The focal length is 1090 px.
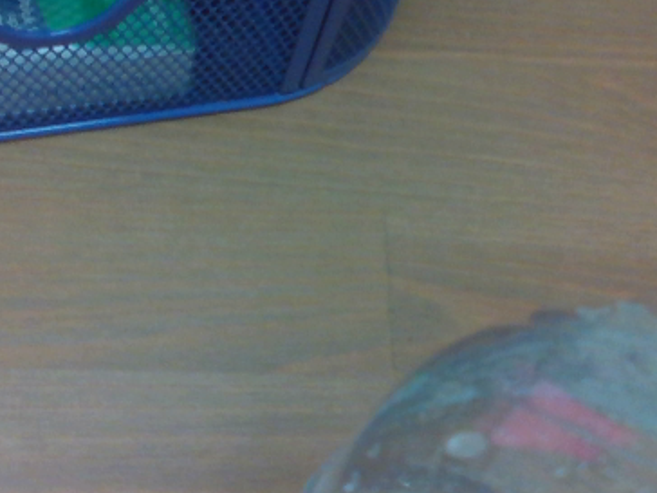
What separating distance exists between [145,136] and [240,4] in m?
0.053

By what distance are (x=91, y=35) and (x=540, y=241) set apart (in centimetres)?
13.1

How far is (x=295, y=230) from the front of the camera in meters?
0.283

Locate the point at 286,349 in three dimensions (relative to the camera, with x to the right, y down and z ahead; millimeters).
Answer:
(-11, 26, 272)

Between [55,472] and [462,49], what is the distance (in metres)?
0.161

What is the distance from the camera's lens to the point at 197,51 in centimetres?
26.2

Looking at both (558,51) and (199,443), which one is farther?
(558,51)

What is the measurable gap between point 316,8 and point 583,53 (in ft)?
0.338

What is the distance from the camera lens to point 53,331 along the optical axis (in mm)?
261

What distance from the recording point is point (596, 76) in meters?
0.320

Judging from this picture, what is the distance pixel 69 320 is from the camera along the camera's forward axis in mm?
263

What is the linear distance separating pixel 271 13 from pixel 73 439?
0.359 ft

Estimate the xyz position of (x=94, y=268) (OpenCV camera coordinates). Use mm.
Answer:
(-58, 5, 269)

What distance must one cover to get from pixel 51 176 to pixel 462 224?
109mm

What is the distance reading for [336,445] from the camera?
0.871ft

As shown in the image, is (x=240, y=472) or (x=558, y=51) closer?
(x=240, y=472)

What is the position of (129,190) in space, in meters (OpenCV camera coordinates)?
(-0.051, -0.014, 0.278)

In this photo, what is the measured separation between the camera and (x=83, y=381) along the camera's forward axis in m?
0.259

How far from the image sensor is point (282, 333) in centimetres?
27.3

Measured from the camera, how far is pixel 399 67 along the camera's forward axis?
12.11 inches
